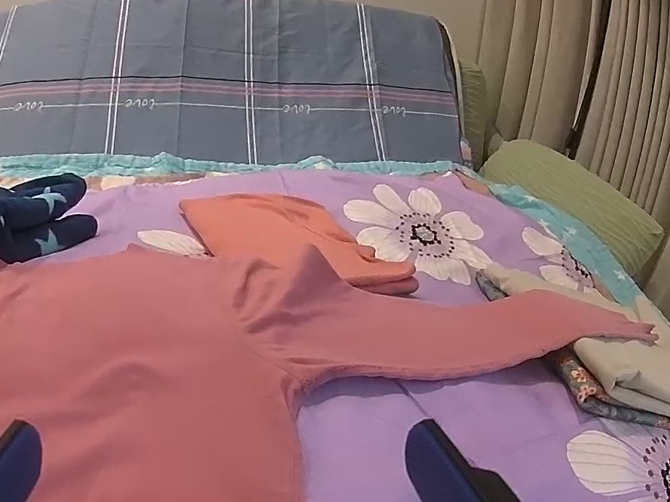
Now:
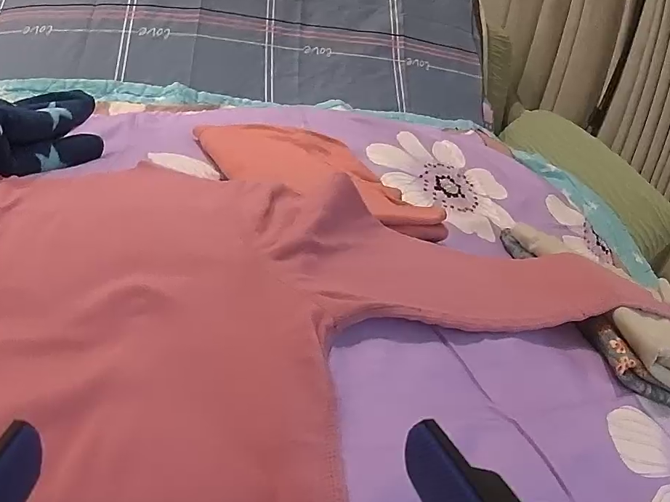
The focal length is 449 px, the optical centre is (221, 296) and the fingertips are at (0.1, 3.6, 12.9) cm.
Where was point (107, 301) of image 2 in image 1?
[106, 378]
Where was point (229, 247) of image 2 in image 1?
[211, 323]
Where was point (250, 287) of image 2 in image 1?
[229, 360]
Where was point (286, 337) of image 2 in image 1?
[261, 402]
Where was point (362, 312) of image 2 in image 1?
[327, 374]
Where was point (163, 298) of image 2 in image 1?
[155, 374]
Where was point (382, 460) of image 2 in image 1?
out of view
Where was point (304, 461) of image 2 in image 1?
out of view
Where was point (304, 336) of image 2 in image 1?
[275, 401]
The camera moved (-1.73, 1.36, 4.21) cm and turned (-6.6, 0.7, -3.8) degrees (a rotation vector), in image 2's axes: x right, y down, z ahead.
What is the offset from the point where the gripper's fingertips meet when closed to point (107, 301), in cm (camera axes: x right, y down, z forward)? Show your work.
Match in image 1: (106, 378)
Lens distortion: too large to triangulate
Estimated depth: about 25.9 cm
Right of the camera: about -6.8 cm
Down from the camera: about 0.3 cm
Offset = (right, down, depth) - fingertips = (-6.8, 0.3, 25.9) - (0.1, 3.6, 12.9) = (-6.9, -3.3, 13.0) cm
Would the fingertips close on that exact spot? no
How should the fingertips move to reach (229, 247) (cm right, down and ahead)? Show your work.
Match in image 1: (211, 323)
Lens distortion: small
With the camera's turn undone = (211, 323) rotated by (6.6, -0.7, 3.8) degrees = (205, 270)
Disparity in x = 205 - 229 = -24 px
Pixels from centre = 205 - 221 = -16 px
Depth = (focal length * move right - pixels from centre * move ahead) / disparity = (449 * (-1.73) - (-16) * 4.21) / (-24) = (-776.77 - (-67.36)) / (-24) = -709.41 / (-24) = 29.6 cm
Right of the camera = (x - centre x) * depth / focal length = (229 - 221) * 29.6 / 449 = 0.5 cm
Down from the camera = (y - centre y) * depth / focal length = (247 - 296) * 29.6 / 449 = -3.2 cm
Offset = (right, down, depth) - fingertips = (0.5, -3.2, 29.6) - (0.1, 3.6, 12.9) = (0.4, -6.8, 16.7) cm
Would the fingertips close on that exact spot? no
